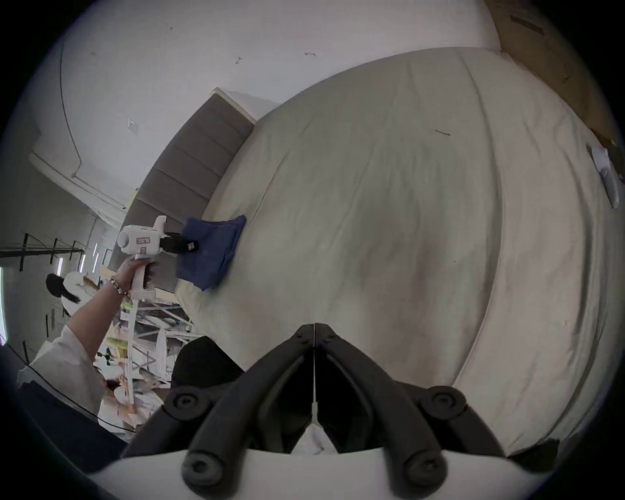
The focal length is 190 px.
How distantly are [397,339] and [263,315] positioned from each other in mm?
221

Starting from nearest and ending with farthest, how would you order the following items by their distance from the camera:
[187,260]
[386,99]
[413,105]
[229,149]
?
[413,105], [386,99], [187,260], [229,149]

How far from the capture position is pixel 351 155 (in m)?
0.33

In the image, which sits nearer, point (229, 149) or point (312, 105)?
point (312, 105)

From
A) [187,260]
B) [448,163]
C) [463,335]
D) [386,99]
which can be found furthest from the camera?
[187,260]

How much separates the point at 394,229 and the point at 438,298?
0.10 meters

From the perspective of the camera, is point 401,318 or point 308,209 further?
point 308,209

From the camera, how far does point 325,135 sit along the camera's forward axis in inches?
16.23

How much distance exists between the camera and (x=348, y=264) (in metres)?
0.25

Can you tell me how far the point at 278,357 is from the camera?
69 mm

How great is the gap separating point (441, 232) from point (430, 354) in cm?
13.8

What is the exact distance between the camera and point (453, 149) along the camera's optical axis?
204mm

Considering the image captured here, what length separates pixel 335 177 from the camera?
12.90 inches

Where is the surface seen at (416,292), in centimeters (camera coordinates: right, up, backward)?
(11.6, -4.7, -18.2)

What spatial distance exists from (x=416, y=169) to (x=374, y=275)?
17.4cm

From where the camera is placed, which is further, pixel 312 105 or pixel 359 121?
pixel 312 105

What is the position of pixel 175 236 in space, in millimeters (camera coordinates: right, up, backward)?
(-379, 38, -420)

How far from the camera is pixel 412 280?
0.19 metres

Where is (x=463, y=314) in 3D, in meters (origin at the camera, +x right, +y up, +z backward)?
(0.156, -0.066, -0.142)

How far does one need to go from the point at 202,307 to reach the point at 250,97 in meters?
1.18

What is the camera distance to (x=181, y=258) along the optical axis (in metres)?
0.45

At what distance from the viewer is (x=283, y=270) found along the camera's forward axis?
31.4 centimetres

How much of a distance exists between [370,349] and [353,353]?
0.462 feet
